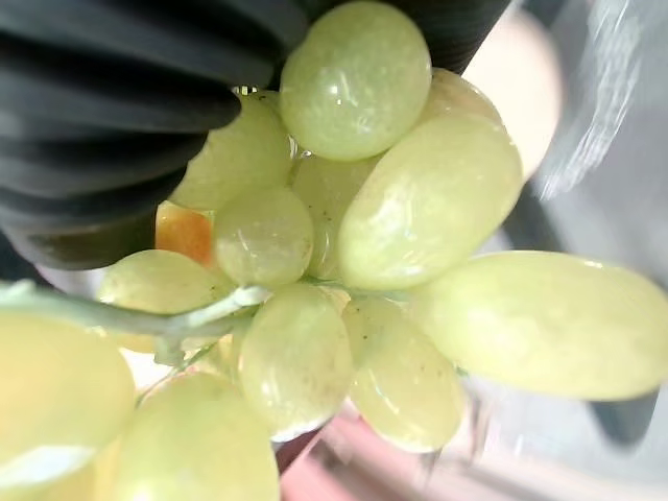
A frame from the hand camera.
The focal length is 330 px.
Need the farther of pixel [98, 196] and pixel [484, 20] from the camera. pixel [484, 20]
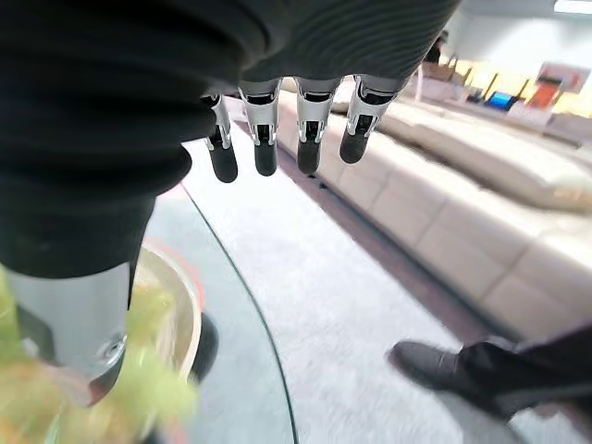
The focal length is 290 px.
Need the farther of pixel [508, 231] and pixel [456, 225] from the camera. pixel [456, 225]
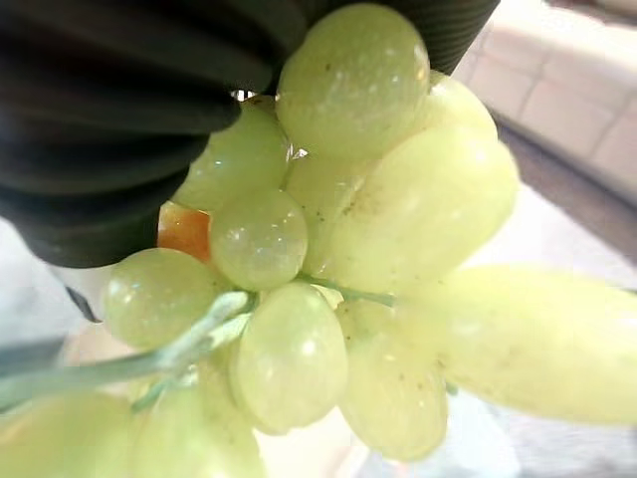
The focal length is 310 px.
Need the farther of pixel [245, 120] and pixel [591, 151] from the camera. pixel [591, 151]
